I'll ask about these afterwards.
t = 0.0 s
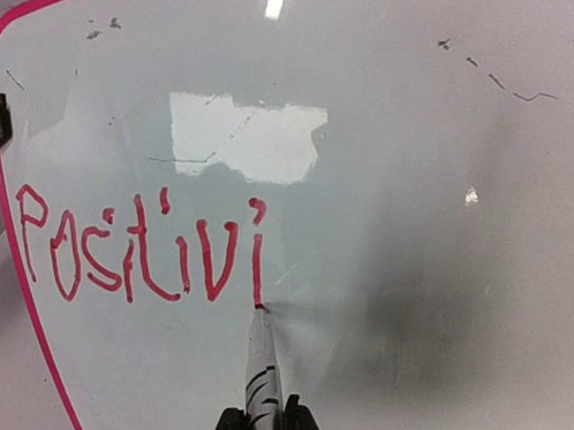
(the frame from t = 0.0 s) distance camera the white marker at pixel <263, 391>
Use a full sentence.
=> The camera depth at the white marker at pixel <263, 391> is 9.4 centimetres.
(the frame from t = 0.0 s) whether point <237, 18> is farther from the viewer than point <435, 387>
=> No.
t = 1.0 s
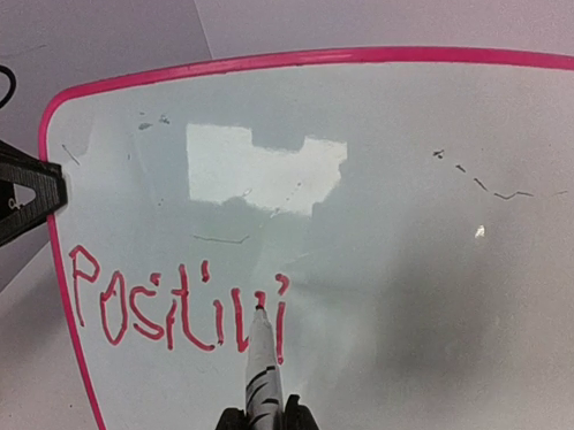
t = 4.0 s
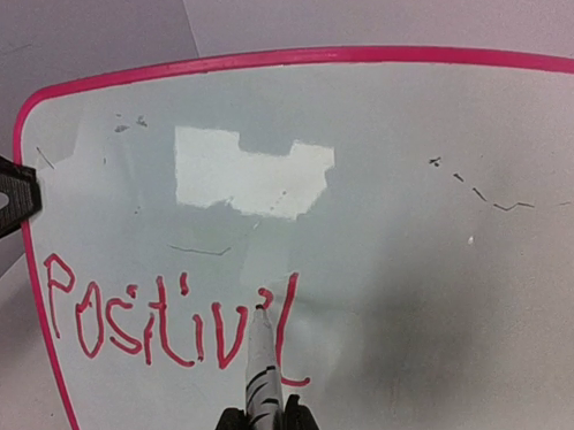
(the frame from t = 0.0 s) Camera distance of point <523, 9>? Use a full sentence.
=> Point <523, 9> is at a depth of 10.0 centimetres.
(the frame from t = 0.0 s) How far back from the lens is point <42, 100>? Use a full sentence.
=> The distance between the lens and point <42, 100> is 13.8 centimetres.
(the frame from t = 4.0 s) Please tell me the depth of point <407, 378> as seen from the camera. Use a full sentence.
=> The z-distance from the camera to point <407, 378> is 14.8 centimetres.
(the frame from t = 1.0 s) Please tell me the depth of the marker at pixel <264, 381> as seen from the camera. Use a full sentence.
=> The picture puts the marker at pixel <264, 381> at a depth of 10.1 centimetres.
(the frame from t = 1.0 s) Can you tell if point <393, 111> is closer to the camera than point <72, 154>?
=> Yes.
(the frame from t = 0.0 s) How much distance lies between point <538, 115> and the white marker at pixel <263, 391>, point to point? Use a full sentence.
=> In the real scene, point <538, 115> and the white marker at pixel <263, 391> are separated by 11.7 centimetres, point to point.
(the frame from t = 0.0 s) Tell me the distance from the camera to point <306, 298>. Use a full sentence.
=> Looking through the camera, point <306, 298> is about 14.0 centimetres away.
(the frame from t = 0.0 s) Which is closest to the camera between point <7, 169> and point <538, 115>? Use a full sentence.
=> Of point <7, 169> and point <538, 115>, the camera is closer to point <538, 115>.
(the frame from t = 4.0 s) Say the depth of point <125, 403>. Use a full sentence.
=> The z-distance from the camera to point <125, 403> is 18.0 centimetres.
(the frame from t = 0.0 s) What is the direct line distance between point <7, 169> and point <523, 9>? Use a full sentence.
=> Point <523, 9> lies at a distance from point <7, 169> of about 21.4 centimetres.
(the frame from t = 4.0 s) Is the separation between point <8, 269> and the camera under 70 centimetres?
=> Yes.
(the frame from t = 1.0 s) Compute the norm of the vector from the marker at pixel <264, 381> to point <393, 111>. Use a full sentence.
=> A straight line from the marker at pixel <264, 381> to point <393, 111> would be 10.4 centimetres long.
